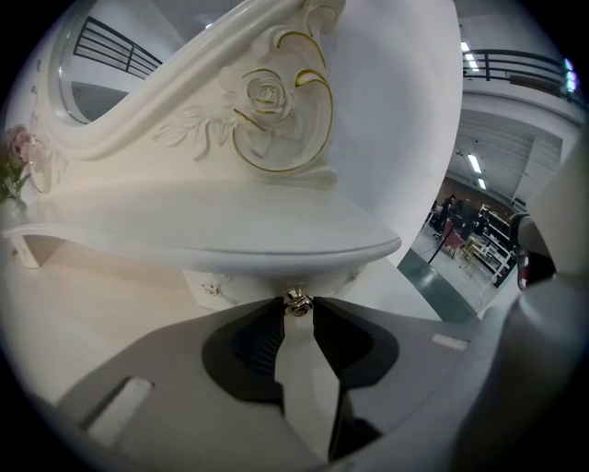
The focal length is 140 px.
In this picture, how far from the camera is pixel column 296, row 111? Give it in cm. A rough figure will do. Answer: 13
how far pixel column 357, row 170 from the small gold knob at column 297, row 300
Give it in cm. A rough figure will do. Answer: 26
Quick sanity check: pixel column 386, row 126 more than 44 cm out from the camera? (Y/N) Answer: N
Is it the case that pixel column 238, row 184 lies farther from the camera than the small gold knob at column 297, row 300? (Y/N) Answer: Y
Is pixel column 208, row 176 more than 21 cm from where the picture was taken? (Y/N) Answer: N
How far is pixel column 296, row 111 to pixel column 167, row 249? Give it in cm. A rough figure will do. Answer: 18
Work out how far pixel column 357, row 170 is from the camera's viewpoint. Give it in cm. A rough figure will do. Answer: 25
